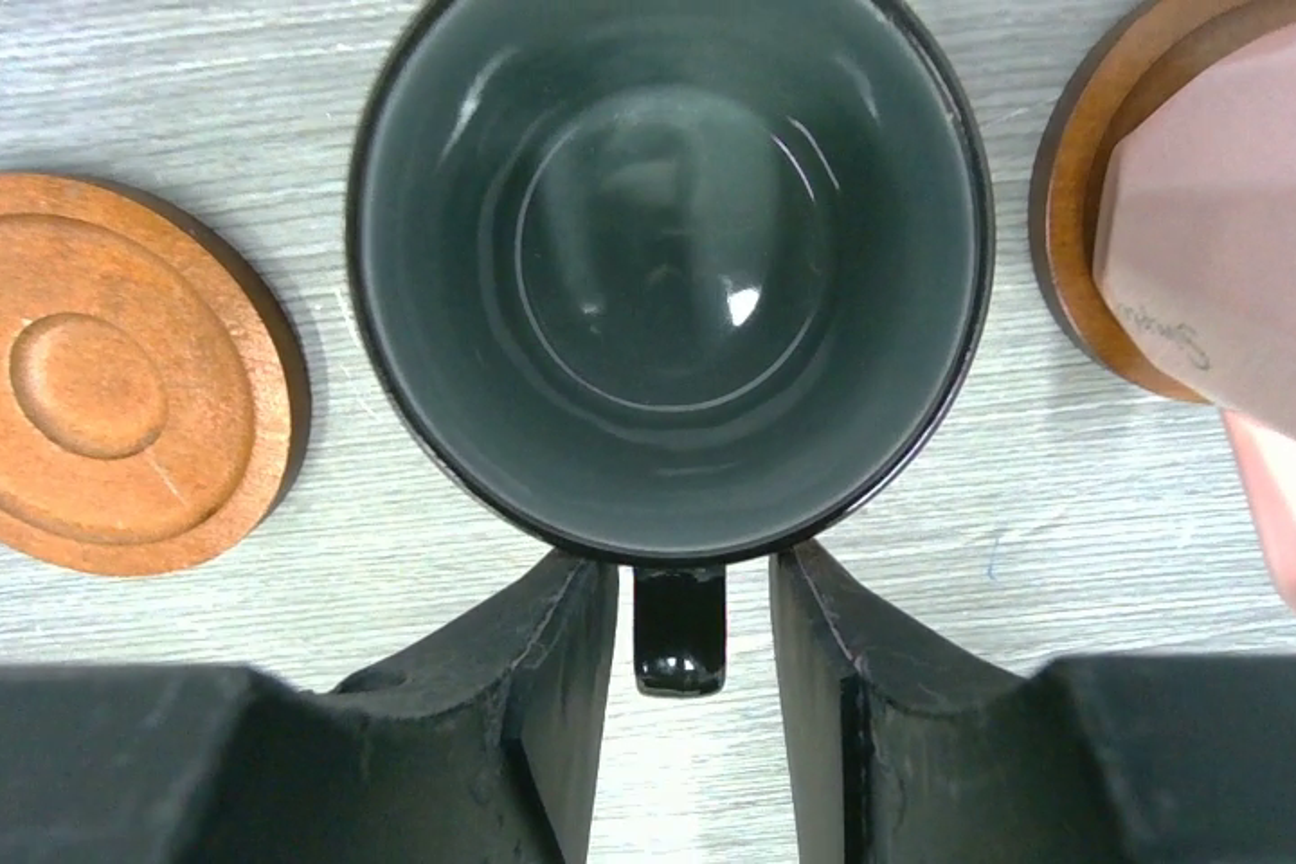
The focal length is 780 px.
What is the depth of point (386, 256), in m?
0.104
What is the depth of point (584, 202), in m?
0.128
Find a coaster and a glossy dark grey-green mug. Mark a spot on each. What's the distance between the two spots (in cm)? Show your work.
Coaster: pixel (130, 377), depth ≈ 20.6 cm
Glossy dark grey-green mug: pixel (670, 224), depth ≈ 13.2 cm
Offset in the image plane ≈ 15.0 cm
Depth offset = 20.6 - 13.2 = 7.4 cm
Distance = sqrt(offset in the image plane^2 + depth offset^2) = sqrt(15.0^2 + 7.4^2) = 16.7 cm
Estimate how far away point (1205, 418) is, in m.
0.223
